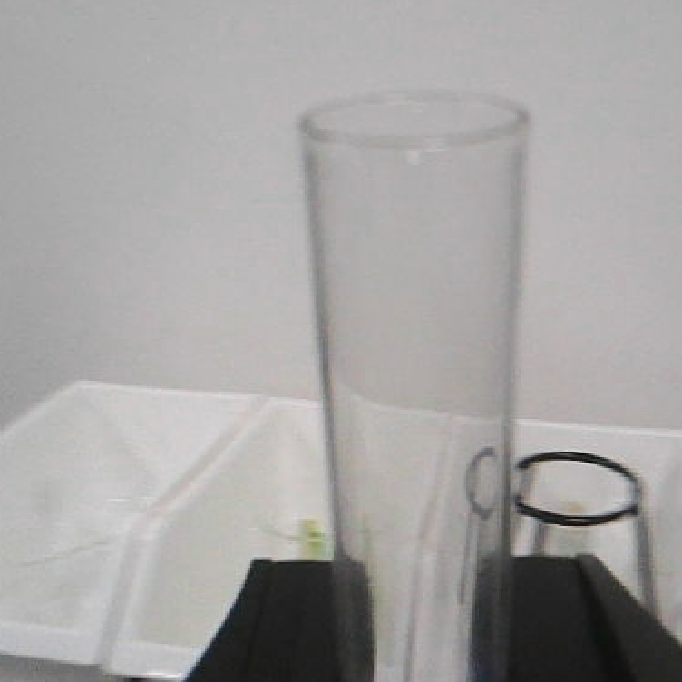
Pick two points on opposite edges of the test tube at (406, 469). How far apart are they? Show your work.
Actual size ~ 2.0 cm
Edges: (327, 469), (510, 469)
Size in pixels = 510 - 327 = 183 px
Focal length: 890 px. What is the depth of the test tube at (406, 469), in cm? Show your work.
Depth = focal length * actual size / size in pixels = 890 * 2.0 / 183 = 9.7 cm
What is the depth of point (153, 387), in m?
0.743
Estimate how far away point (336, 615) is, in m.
0.098
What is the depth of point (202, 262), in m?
0.695
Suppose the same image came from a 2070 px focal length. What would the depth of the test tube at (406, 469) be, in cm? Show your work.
Depth = focal length * actual size / size in pixels = 2070 * 2.0 / 183 = 22.6 cm
